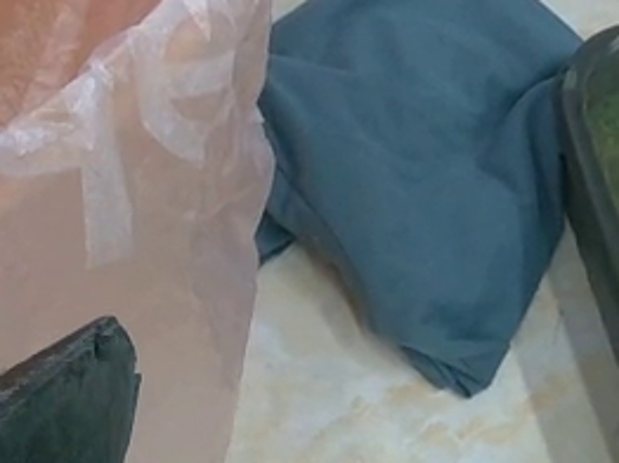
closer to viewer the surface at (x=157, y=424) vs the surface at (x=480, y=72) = surface at (x=157, y=424)
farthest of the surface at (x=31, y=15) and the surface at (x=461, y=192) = surface at (x=461, y=192)
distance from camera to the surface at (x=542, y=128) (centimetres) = 44.7
